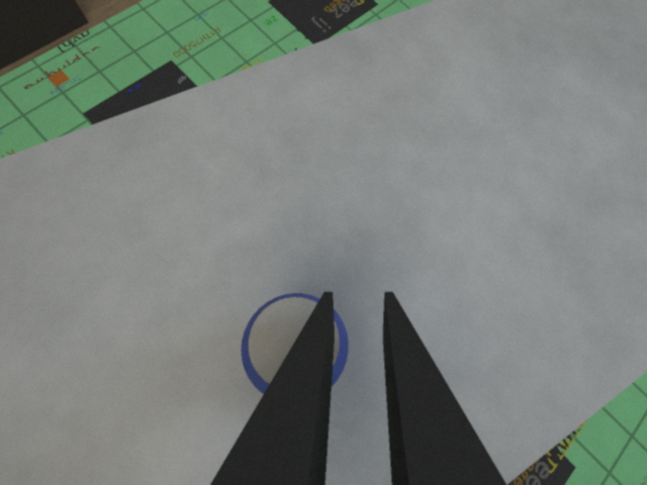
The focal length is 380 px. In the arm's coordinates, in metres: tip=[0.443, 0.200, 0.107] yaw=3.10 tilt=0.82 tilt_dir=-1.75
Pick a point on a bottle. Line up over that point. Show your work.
Bottle: at (281, 335)
Where the gripper would land, going straight down: (340, 327)
Offset right in the image ≈ -0.023 m
Offset up in the image ≈ -0.006 m
Image right, in the arm's axes = (cos(yaw), sin(yaw)) = (cos(3.10), sin(3.10)) = (-0.999, 0.042)
Image up, in the arm's axes = (-sin(yaw), cos(yaw)) = (-0.042, -0.999)
Move = offset right · image right + offset up · image up = -0.023 · (-0.999, 0.042) + (-0.006) · (-0.042, -0.999) = (0.023, 0.005) m
Target = tip + move = (0.443, 0.200) + (0.023, 0.005) = (0.466, 0.205) m
Distance to move = √(0.023² + 0.005²) = 0.024 m
Lined up before the move (within 0.02 m)? 0.024 ≥ 0.02, so no
